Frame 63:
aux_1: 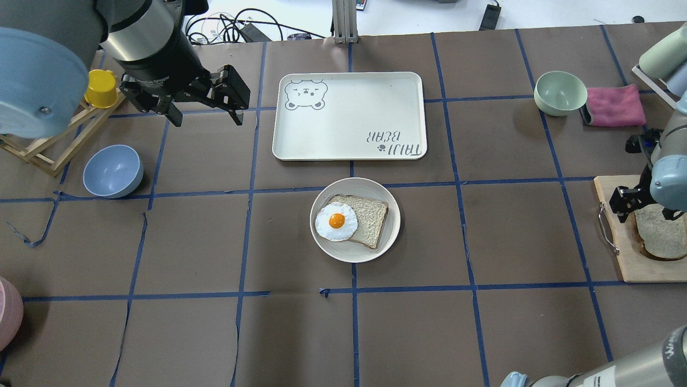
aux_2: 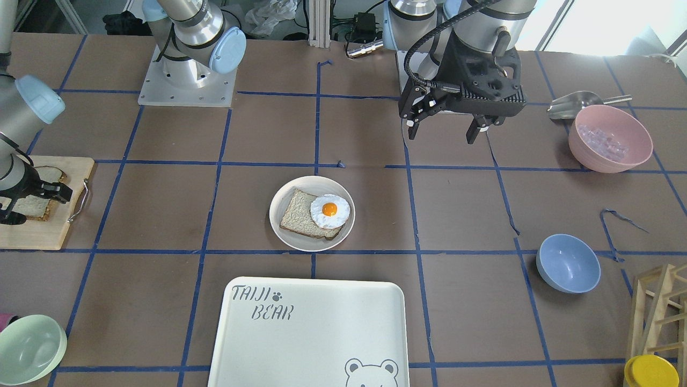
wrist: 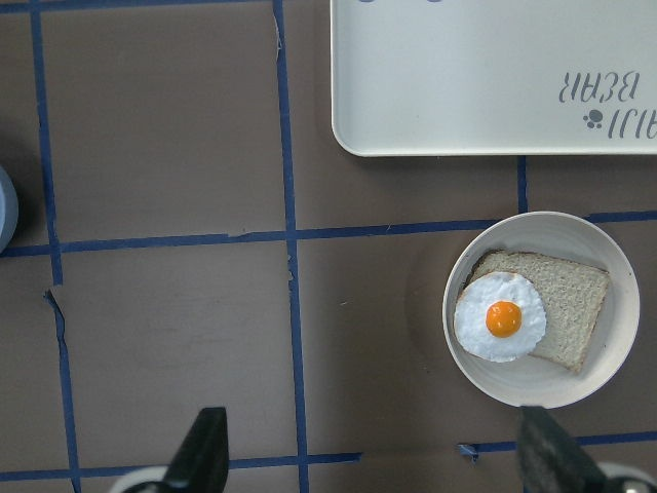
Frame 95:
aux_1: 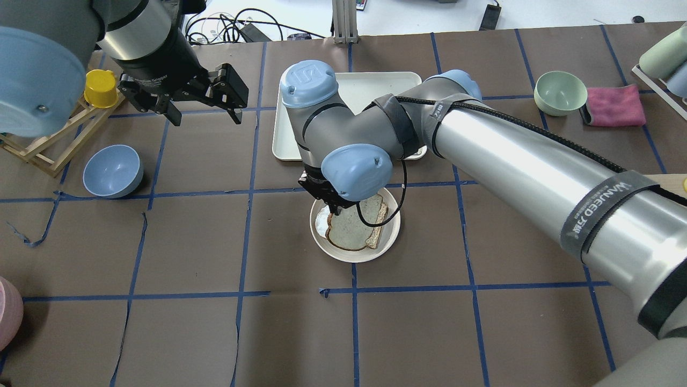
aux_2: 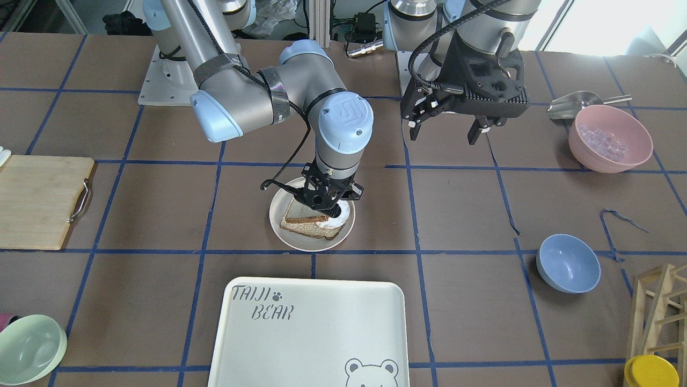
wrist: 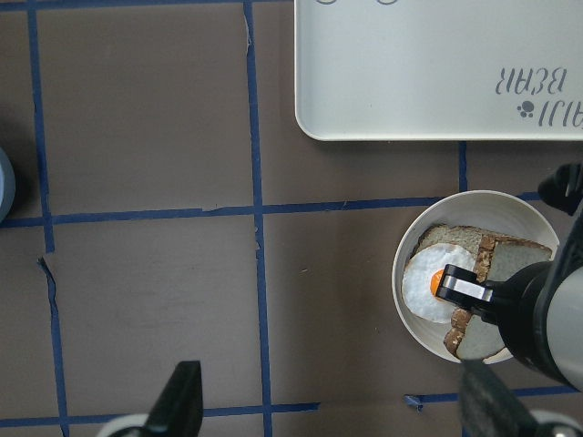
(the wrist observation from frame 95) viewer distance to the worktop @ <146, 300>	49.4 cm
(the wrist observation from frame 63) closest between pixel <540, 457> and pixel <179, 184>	pixel <540, 457>
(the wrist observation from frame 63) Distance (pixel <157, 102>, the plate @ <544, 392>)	49.5 cm
